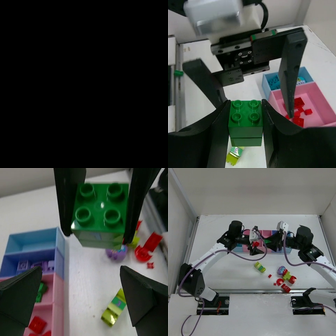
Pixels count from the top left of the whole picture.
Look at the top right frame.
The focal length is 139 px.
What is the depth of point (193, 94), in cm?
52.2
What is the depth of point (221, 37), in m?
0.152
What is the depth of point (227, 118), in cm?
11.8
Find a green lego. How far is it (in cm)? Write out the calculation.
Pixel: (245, 119)
Opposite edges: (245, 101), (245, 137)
Size in the image = 137 - 101 = 36 px
Actual size: about 3.6 cm
Distance = focal length * actual size / size in the image = 139 * 3.6 / 36 = 13.9 cm
